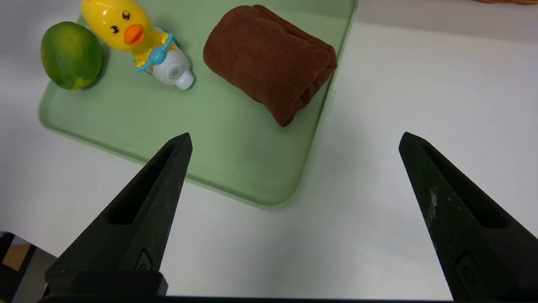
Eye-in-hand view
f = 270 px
From the camera, how far is the brown cloth at column 275, row 61 in inches? Format: JSON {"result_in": 9.6}
Sanity check: how long is the brown cloth at column 275, row 61 really in inches? Format: JSON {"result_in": 4.7}
How far is the brown cloth at column 275, row 61 located from the green tray at column 124, row 115 in inches? Format: JSON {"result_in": 8.7}
The brown cloth at column 275, row 61 width in inches? Format: JSON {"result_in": 3.3}
Estimate the distance from the camera to the green tray at column 124, row 115. Use inches. Format: JSON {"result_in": 13.7}
